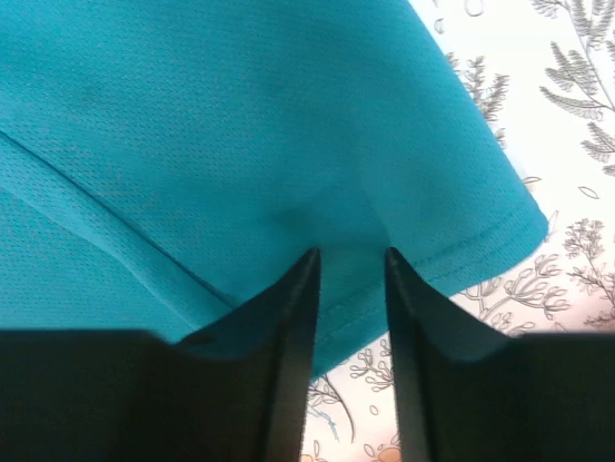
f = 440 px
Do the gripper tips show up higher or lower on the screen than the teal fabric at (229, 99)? Lower.
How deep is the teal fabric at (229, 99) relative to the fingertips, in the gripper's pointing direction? Approximately 2 cm.
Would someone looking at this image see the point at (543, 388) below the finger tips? Yes.
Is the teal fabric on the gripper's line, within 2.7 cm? No
